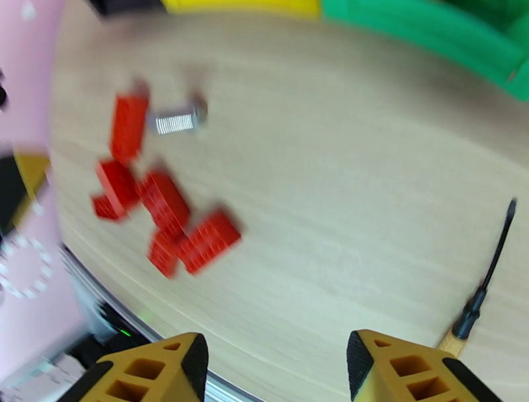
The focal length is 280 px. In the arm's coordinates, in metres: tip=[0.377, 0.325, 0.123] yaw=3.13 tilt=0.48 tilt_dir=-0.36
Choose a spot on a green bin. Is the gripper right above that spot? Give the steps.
Green bin: pixel (430, 33)
Where the gripper would land: (349, 232)
Gap right in the picture ≈ 0.046 m
Gap up in the picture ≈ 0.124 m
Picture right, in the arm's axes = (cos(yaw), sin(yaw)) = (cos(3.13), sin(3.13)) = (-1.000, 0.012)
Picture up, in the arm's axes = (-sin(yaw), cos(yaw)) = (-0.012, -1.000)
Move = gap right × picture right + gap up × picture up = 0.046 × (-1.000, 0.012) + 0.124 × (-0.012, -1.000) = (-0.047, -0.123) m
Goal = tip + move = (0.377, 0.325) + (-0.047, -0.123) = (0.330, 0.202) m
Length of the move = √((-0.047)² + (-0.123)²) = 0.132 m
Lined up (within 0.02 m)? 0.132 ≥ 0.02, so no
